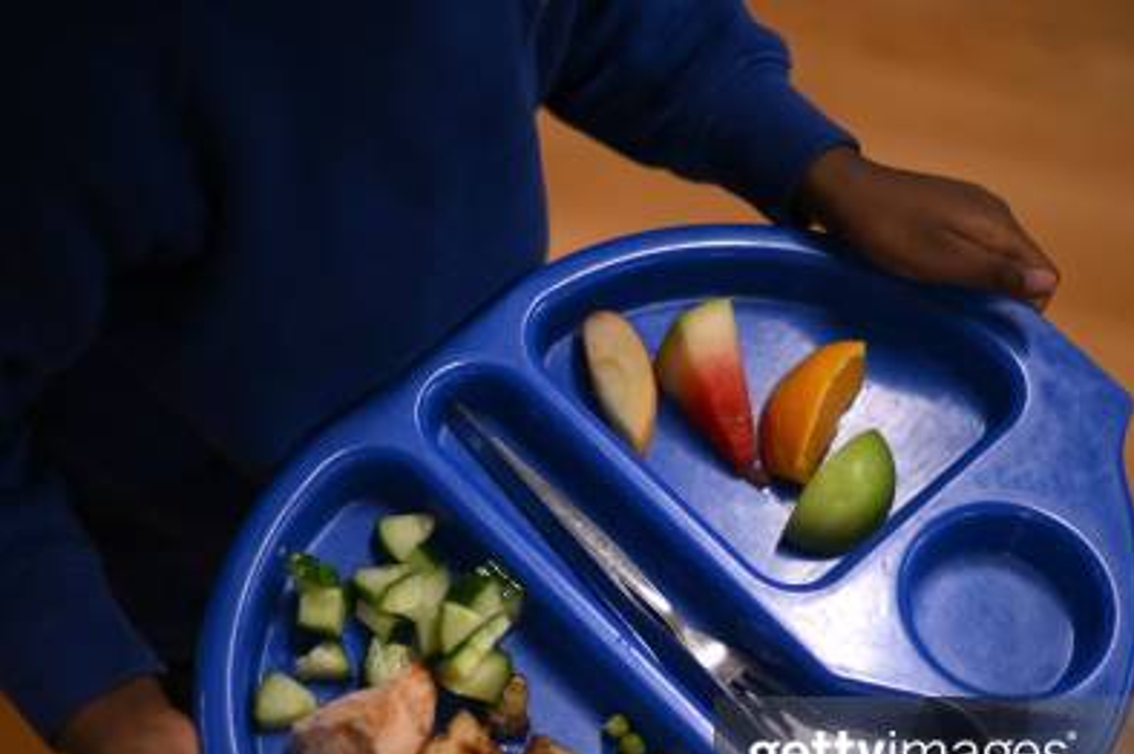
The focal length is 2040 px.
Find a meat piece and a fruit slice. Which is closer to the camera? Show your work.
Meat piece: at (369, 732), depth ≈ 65.3 cm
Fruit slice: at (712, 381), depth ≈ 72.0 cm
Depths: 65.3 < 72.0
Closer: meat piece
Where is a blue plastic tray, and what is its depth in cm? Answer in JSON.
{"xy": [841, 625], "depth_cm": 70.8}
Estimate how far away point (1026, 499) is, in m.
0.72
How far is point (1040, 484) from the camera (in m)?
0.72
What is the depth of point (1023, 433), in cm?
73.1
